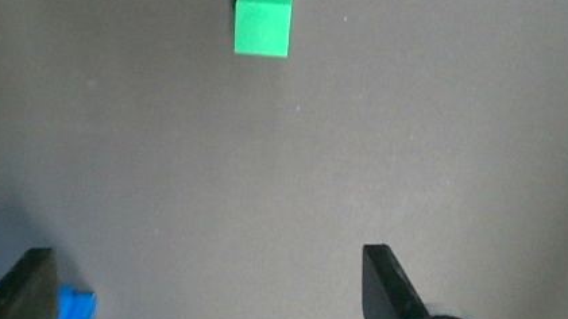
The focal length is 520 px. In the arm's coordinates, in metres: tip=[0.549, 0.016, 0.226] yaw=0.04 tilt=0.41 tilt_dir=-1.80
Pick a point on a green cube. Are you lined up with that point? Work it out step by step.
Green cube: at (263, 22)
Spot straight below the gripper: (263, 33)
Gap right in the image: about 0.000 m
Gap up in the image: about 0.008 m
Image right, in the arm's axes = (cos(yaw), sin(yaw)) = (cos(0.04), sin(0.04)) = (0.999, 0.040)
Image up, in the arm's axes = (-sin(yaw), cos(yaw)) = (-0.040, 0.999)
Move = gap right * image right + gap up * image up = 0.000 * (0.999, 0.040) + 0.008 * (-0.040, 0.999) = (0.000, 0.008) m
New position = tip + move = (0.549, 0.016) + (0.000, 0.008) = (0.549, 0.024) m
Distance to move = sqrt(0.000^2 + 0.008^2) = 0.008 m
Lined up (within 0.02 m)? 0.008 < 0.02, so yes
